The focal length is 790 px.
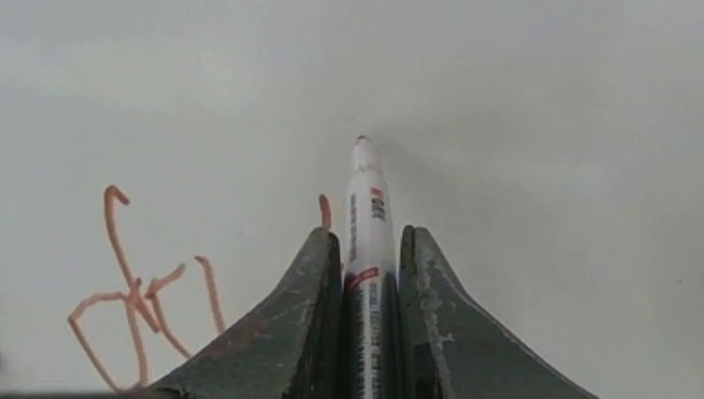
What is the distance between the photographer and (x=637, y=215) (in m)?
0.22

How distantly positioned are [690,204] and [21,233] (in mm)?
208

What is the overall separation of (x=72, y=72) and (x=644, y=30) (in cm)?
16.1

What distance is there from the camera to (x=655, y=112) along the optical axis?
8.06 inches

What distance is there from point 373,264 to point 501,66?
9.4 cm

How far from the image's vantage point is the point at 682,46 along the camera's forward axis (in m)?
0.20

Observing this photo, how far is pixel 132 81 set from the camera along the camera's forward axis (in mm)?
231

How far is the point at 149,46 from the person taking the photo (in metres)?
0.23

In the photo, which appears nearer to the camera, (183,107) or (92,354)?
(183,107)

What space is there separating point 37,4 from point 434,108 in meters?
0.12

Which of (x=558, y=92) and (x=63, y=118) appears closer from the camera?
(x=558, y=92)

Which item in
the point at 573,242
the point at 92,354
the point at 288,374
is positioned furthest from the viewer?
the point at 92,354

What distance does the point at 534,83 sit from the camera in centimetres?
20.8

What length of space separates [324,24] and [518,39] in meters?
0.05

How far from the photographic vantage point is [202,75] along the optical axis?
0.23 metres

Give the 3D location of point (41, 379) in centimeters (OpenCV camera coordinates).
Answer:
(-11.1, 6.4, 29.5)

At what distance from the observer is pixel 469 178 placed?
225mm

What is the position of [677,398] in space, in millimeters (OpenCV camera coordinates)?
(102, 62, 246)

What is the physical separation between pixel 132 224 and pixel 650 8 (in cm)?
16.7

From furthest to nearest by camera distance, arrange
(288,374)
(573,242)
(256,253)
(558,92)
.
(256,253)
(573,242)
(558,92)
(288,374)

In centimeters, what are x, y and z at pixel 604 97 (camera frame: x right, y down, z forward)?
(6.7, -2.7, 20.6)

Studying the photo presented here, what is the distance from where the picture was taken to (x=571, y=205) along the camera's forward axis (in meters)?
0.22

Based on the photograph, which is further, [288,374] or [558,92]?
[558,92]
